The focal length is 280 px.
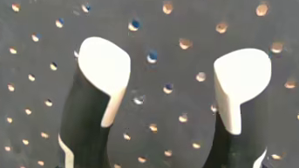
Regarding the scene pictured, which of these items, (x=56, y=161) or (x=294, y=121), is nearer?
(x=294, y=121)

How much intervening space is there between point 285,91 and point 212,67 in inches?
1.41

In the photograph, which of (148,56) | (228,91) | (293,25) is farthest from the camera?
(148,56)

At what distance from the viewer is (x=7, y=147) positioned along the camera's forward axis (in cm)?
19.9

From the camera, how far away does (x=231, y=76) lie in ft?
0.225

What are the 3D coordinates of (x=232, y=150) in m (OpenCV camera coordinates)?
(0.022, 0.018, 0.074)

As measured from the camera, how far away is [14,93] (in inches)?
6.90

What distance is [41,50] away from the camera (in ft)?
0.514

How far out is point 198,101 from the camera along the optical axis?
146mm

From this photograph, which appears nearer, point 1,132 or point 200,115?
point 200,115

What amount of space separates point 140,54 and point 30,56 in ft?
0.214

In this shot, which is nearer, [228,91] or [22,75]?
[228,91]

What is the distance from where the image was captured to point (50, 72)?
6.35 inches

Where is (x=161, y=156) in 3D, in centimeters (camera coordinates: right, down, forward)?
(0.7, 4.3, 16.7)

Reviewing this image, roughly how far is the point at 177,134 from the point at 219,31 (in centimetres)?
6.2

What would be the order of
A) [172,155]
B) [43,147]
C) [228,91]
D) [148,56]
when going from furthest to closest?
[43,147]
[172,155]
[148,56]
[228,91]

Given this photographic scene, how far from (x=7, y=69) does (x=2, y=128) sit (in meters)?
0.047

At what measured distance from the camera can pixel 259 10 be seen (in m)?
0.121

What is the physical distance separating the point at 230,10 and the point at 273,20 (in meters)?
0.019

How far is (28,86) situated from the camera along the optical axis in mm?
170

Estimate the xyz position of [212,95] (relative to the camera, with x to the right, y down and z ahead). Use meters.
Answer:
(0.032, 0.006, 0.142)

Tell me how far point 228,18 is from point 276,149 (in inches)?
2.88

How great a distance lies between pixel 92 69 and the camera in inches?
2.62
